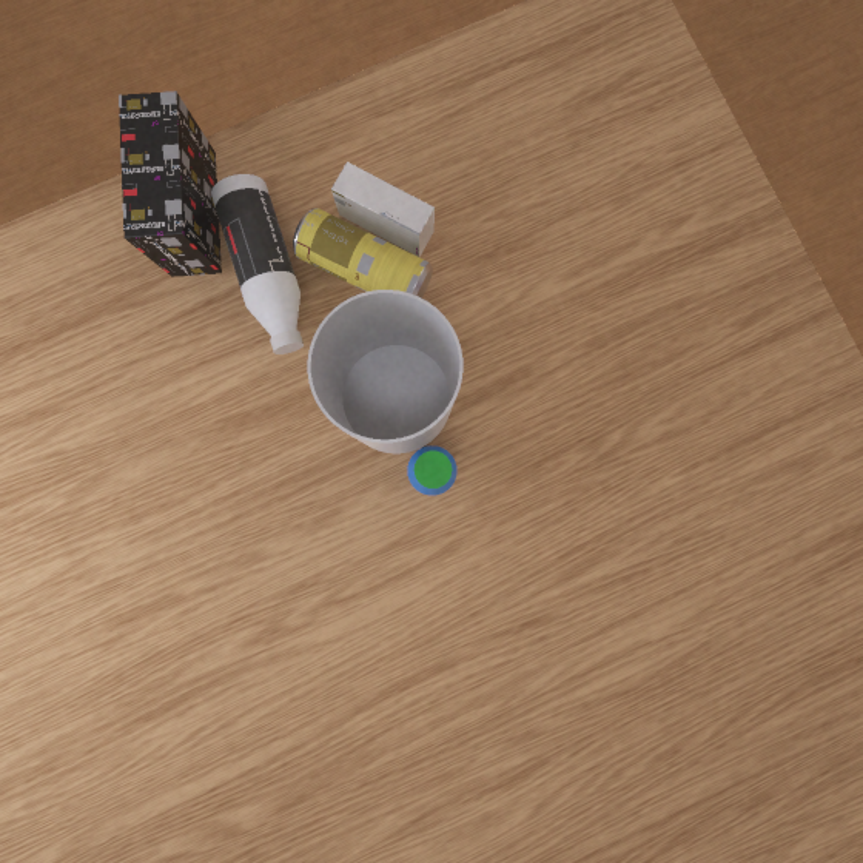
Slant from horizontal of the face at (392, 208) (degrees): 1°
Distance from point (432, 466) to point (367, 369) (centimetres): 17.4 cm
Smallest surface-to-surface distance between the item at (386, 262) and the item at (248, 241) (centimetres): 0.6 cm
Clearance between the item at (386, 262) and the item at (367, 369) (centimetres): 2.9 cm
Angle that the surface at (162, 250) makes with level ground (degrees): 90°
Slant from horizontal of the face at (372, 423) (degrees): 0°
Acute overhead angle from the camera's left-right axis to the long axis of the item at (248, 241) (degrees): 72°
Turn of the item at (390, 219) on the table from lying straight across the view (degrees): 28°
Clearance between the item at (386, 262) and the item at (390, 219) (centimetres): 1.1 cm
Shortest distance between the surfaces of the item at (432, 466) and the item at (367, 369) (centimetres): 0.5 cm
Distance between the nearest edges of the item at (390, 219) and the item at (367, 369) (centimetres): 9.5 cm
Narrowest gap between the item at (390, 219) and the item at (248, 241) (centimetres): 6.1 cm
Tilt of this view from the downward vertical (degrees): 5°
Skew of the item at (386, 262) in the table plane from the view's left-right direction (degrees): 26°
